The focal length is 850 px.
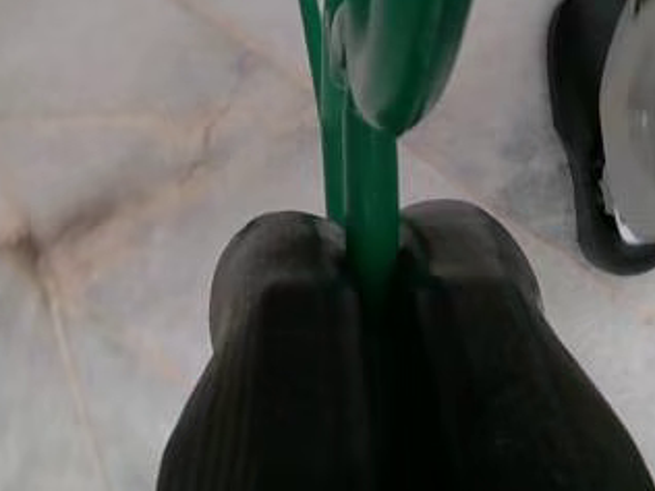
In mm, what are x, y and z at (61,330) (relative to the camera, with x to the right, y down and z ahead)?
(-204, 65, 641)

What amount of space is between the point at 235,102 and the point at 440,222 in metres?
0.53

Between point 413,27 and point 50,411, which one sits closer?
point 413,27

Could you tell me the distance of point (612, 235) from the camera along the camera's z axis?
57.4 centimetres

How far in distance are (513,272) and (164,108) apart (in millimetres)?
553

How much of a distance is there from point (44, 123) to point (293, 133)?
188 millimetres

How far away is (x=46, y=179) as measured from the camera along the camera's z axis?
62.0 cm

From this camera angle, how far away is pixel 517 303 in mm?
72

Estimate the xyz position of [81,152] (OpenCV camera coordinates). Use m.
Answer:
(-0.182, -0.070, 0.615)

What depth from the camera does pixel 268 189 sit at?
0.61m

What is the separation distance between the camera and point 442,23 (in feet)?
0.20

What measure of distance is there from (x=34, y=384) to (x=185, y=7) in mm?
313

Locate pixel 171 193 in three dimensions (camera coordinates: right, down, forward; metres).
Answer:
(-0.115, -0.039, 0.616)

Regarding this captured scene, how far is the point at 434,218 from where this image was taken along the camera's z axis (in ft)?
0.28

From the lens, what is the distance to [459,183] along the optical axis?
0.60 m

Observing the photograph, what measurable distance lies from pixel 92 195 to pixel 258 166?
12.8 cm

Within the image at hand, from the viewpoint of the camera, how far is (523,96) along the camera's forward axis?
23.06 inches

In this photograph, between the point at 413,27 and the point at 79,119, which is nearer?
the point at 413,27

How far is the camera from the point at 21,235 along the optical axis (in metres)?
0.63

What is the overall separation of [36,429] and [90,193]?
193 millimetres
